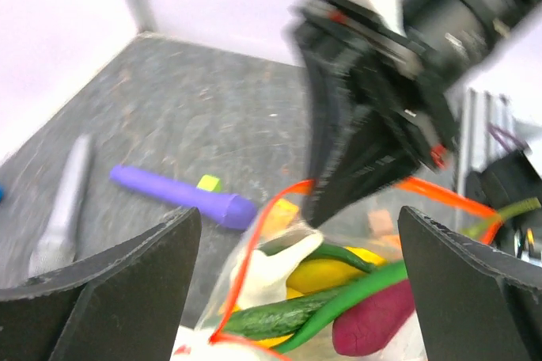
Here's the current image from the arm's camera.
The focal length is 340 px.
Along the approach direction, how far is the dark cucumber at <336, 256> past the fingertips? [cm] Approx. 6.1 cm.
Find: distance between gripper tips and the bag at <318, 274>. [cm] Approx. 19.1 cm.
Could you tell me how far to the left or right the dark cucumber at <336, 256> is from the fingers? [cm] 3.3 cm to the right.
